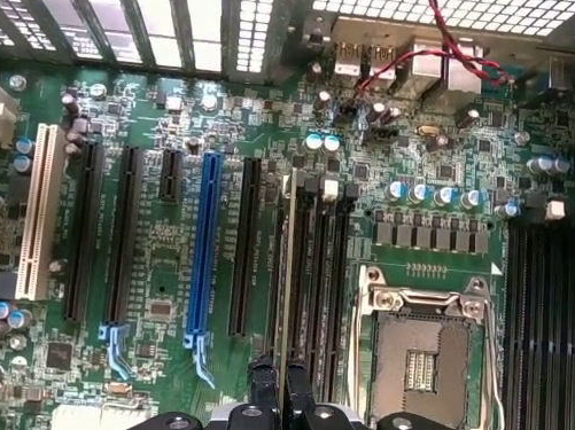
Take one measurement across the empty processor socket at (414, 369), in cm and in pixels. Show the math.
Actual size ≈ 4.8 cm
Edges: (375, 367), (467, 372)
Apparent size = √((467 - 375)² + (372 - 367)²) = 92 px
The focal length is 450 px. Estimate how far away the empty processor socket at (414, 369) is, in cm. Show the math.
Distance = focal length × actual size / apparent size = 450 × 4.8 / 92 = 23.5 cm
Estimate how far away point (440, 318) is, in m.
0.23
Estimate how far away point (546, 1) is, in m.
0.18
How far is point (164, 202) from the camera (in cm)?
23.3
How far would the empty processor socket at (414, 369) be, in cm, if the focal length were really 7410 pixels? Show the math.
Distance = focal length × actual size / apparent size = 7410 × 4.8 / 92 = 386.6 cm
